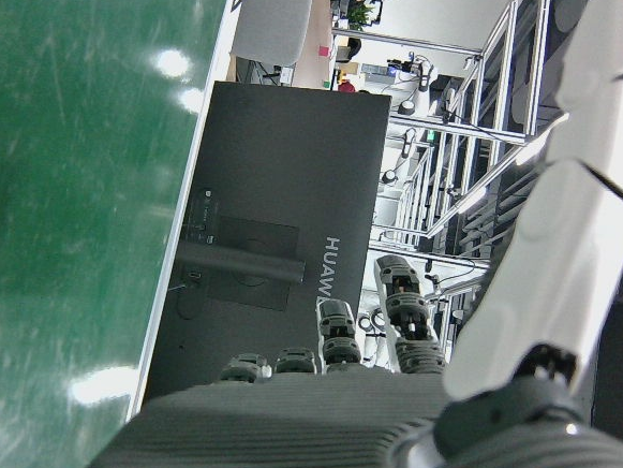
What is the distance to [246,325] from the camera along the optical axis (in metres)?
0.70

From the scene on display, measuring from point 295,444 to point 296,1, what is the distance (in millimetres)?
1791

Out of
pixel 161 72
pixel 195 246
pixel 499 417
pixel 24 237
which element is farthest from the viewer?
pixel 195 246

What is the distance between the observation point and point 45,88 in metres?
0.14

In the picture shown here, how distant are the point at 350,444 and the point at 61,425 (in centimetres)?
15.4

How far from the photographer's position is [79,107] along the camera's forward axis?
0.16 metres

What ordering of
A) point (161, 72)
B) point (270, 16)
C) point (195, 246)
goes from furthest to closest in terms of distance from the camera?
point (270, 16), point (195, 246), point (161, 72)

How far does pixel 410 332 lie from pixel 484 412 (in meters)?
0.12

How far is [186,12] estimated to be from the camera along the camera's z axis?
0.25m

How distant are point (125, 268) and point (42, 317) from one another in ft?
0.22

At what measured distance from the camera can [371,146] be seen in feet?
2.34

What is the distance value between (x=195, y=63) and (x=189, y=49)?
0.01 metres

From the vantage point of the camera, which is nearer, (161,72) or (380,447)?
(380,447)

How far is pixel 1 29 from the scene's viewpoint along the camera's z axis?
0.392 ft

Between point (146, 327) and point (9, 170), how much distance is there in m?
0.15

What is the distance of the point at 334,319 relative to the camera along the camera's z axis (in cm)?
22.4

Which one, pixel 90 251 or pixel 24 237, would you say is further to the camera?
pixel 90 251

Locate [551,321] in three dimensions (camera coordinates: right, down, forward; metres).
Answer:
(0.034, 0.012, 0.071)

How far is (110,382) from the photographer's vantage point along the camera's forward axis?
0.23m

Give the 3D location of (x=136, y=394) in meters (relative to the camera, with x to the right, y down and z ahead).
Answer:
(-0.096, 0.088, 0.269)

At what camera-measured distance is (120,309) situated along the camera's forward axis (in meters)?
0.23

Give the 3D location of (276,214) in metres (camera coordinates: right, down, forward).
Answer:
(-0.051, -0.029, 0.718)

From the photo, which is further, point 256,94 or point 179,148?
point 256,94
